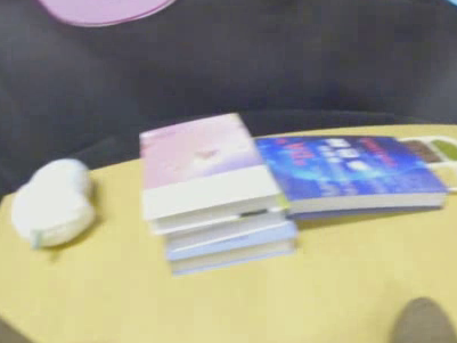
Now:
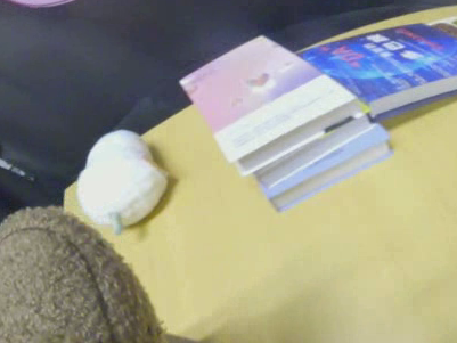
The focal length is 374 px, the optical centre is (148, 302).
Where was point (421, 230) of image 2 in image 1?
[288, 321]
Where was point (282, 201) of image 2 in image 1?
[180, 266]
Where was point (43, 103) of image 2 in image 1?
[24, 111]
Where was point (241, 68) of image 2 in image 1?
[197, 139]
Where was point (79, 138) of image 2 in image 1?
[36, 154]
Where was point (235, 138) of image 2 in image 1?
[158, 200]
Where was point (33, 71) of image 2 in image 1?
[30, 79]
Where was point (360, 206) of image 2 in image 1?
[243, 288]
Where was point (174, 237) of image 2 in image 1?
[79, 270]
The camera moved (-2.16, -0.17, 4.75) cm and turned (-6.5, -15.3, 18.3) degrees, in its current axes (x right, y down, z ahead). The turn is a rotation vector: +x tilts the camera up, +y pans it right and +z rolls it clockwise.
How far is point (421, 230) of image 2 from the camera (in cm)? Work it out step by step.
In image 1: (288, 321)
Lens distortion: too large to triangulate
Depth ~ 28.9 cm
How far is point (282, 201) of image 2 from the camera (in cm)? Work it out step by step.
In image 1: (180, 266)
Lens distortion: too large to triangulate
Depth ~ 39.0 cm
